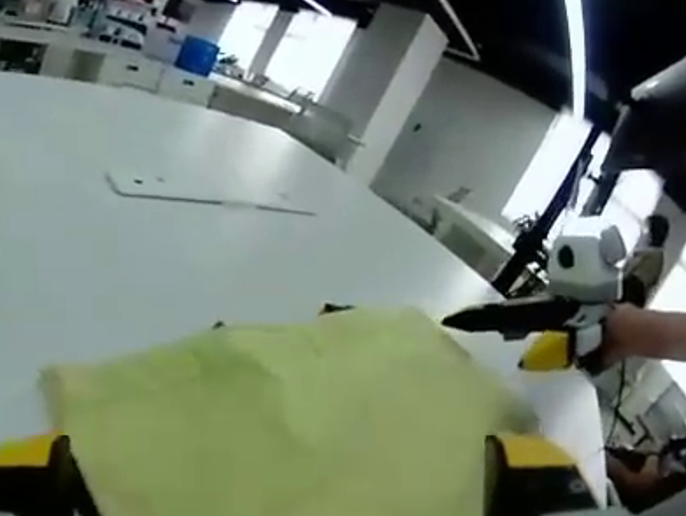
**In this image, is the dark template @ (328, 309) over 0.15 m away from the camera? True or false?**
True.

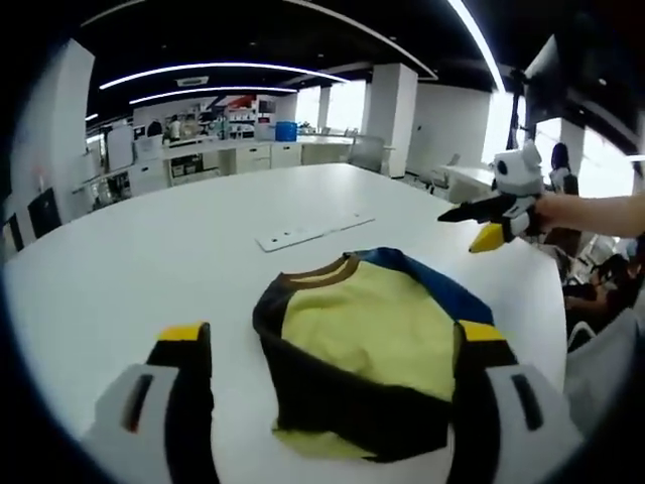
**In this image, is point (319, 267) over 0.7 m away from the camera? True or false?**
False.

